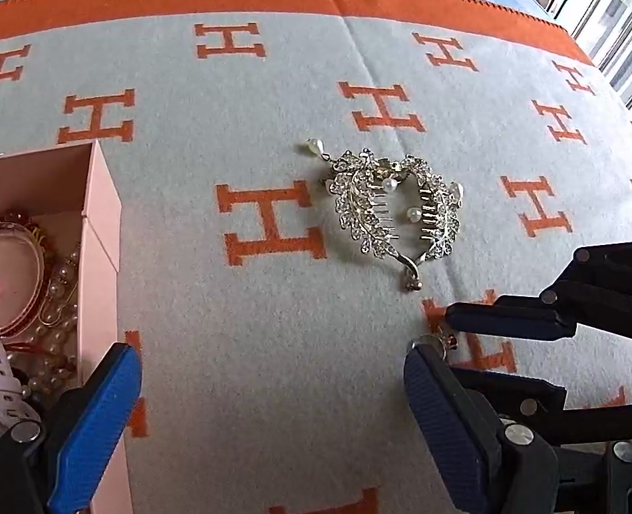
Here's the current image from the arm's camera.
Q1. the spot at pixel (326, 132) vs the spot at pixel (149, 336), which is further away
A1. spot at pixel (326, 132)

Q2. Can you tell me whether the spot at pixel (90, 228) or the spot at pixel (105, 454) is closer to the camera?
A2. spot at pixel (105, 454)

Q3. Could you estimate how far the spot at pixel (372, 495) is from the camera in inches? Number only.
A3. 5.8

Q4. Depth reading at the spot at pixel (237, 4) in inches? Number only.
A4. 10.7

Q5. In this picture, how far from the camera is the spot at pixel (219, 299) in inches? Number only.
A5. 6.7

